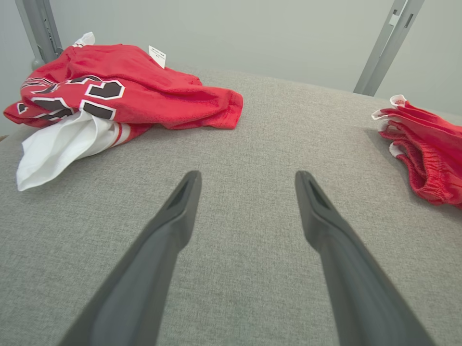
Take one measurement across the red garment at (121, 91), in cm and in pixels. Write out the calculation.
Real span ≈ 25.0 cm
Opposite edges: (29, 77), (241, 111)
Apparent span = sqrt((241 - 29)^2 + (111 - 77)^2) = 215 px
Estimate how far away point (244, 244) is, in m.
0.19
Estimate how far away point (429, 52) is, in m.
0.67
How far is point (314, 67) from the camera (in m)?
0.73
